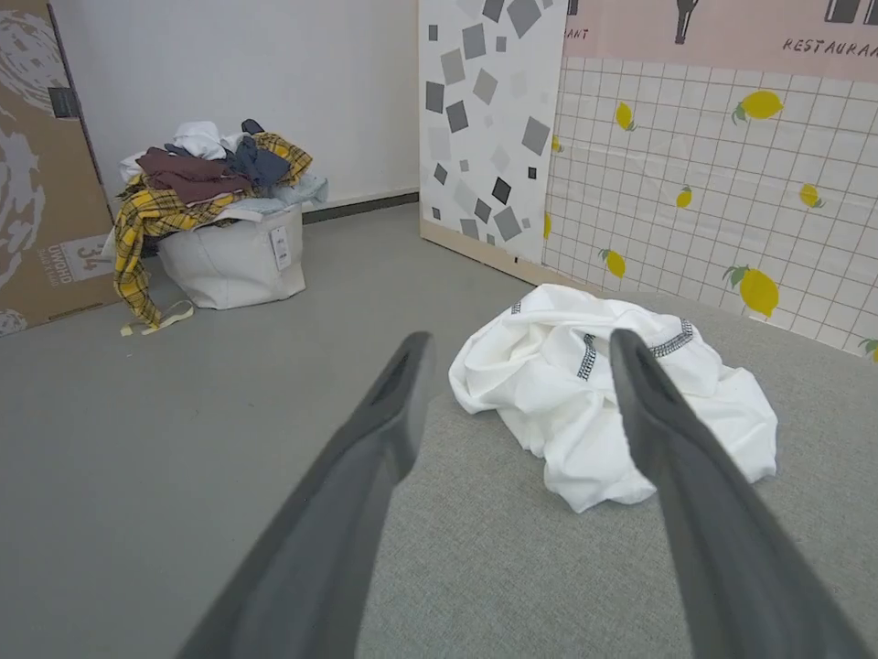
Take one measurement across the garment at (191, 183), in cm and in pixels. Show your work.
True size ≈ 10.4 cm
Opposite edges: (187, 203), (196, 159)
Size in pixels = √((196 - 187)² + (203 - 159)²) = 45 px
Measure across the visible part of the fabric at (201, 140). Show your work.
True size ≈ 10.6 cm
Opposite edges: (173, 140), (220, 140)
Size in pixels = 220 - 173 = 47 px
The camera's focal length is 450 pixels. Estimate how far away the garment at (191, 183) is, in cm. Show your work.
Depth = focal length · true size / size in pixels = 450 · 10.4 / 45 = 104.0 cm
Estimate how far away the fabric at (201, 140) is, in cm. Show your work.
Depth = focal length · true size / size in pixels = 450 · 10.6 / 47 = 101.5 cm
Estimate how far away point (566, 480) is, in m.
0.264
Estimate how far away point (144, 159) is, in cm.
105.6
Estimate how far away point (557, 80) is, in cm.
111.5
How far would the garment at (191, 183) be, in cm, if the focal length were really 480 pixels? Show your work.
Depth = focal length · true size / size in pixels = 480 · 10.4 / 45 = 110.9 cm
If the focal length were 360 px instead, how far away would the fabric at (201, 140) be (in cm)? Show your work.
Depth = focal length · true size / size in pixels = 360 · 10.6 / 47 = 81.2 cm
